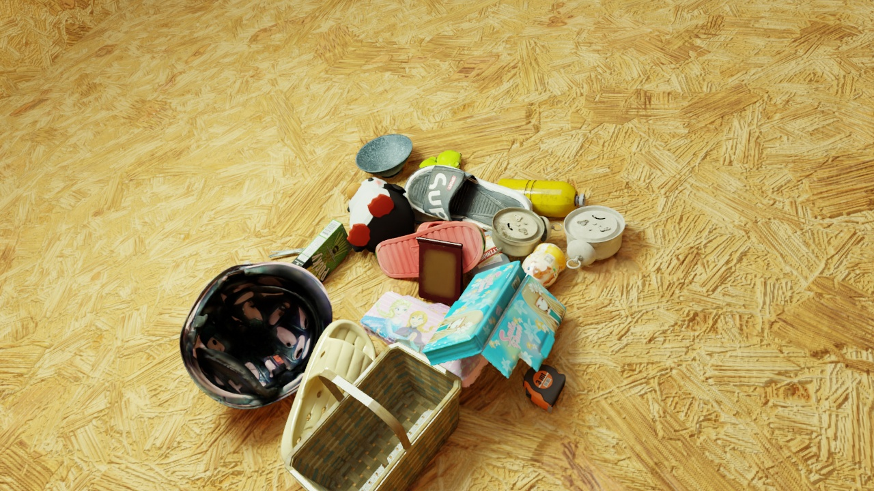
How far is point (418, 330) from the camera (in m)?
0.999
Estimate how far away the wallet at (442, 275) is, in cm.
111.6
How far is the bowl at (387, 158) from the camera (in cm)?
143.8
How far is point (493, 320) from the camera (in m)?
0.899
